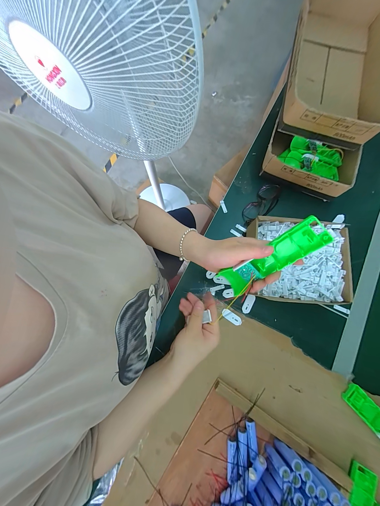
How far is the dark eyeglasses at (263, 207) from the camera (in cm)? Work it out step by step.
Edge pixels: (277, 185), (244, 225)
Physical size ≈ 13.8 cm
Size in the image = sqrt((277 - 244)^2 + (225 - 185)^2) = 52 px
Focal length ≈ 180 px
Distance = focal length * physical size / size in the image = 180 * 13.8 / 52 = 47.8 cm
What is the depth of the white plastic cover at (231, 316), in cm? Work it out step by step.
Edge pixels: (222, 311), (241, 323)
Physical size ≈ 5.5 cm
Size in the image = sqrt((241 - 222)^2 + (323 - 311)^2) = 22 px
Distance = focal length * physical size / size in the image = 180 * 5.5 / 22 = 45.0 cm
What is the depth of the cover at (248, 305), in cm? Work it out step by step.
Edge pixels: (252, 295), (244, 314)
Physical size ≈ 5.1 cm
Size in the image = sqrt((252 - 244)^2 + (314 - 295)^2) = 21 px
Distance = focal length * physical size / size in the image = 180 * 5.1 / 21 = 43.7 cm
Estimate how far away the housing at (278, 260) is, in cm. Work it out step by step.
Edge pixels: (229, 284), (325, 227)
Physical size ≈ 16.5 cm
Size in the image = sqrt((325 - 229)^2 + (284 - 227)^2) = 112 px
Distance = focal length * physical size / size in the image = 180 * 16.5 / 112 = 26.5 cm
